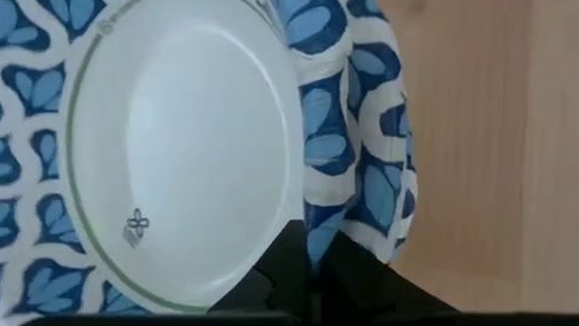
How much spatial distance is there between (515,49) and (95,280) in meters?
0.213

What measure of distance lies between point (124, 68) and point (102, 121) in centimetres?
2.5

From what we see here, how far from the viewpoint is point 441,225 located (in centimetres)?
17.6

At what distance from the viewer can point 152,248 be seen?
0.515 feet

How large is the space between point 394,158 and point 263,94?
58mm

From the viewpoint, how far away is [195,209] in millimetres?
151

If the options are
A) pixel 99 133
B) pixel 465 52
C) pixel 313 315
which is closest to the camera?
pixel 313 315

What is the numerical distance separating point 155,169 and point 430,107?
129 mm

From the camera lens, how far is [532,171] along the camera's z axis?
6.86 inches

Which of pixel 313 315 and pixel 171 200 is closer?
pixel 313 315

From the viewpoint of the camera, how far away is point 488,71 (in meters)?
0.185

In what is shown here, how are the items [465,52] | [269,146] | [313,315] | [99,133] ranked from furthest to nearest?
[465,52]
[99,133]
[269,146]
[313,315]

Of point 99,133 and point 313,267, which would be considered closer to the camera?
point 313,267

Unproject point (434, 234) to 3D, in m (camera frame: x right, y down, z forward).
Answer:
(0.065, 0.032, 0.176)

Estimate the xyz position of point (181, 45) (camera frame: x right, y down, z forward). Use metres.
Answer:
(-0.044, -0.047, 0.153)

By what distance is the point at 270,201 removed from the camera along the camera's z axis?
0.137 metres

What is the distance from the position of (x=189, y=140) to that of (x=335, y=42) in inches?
3.29

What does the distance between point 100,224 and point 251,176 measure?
7.4 centimetres

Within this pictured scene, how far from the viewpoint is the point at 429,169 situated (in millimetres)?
181

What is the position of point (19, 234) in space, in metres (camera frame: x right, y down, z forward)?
(-0.111, 0.030, 0.150)

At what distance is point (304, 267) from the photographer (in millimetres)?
78

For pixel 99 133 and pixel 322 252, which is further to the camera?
pixel 99 133

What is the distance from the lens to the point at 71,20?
15.5 cm
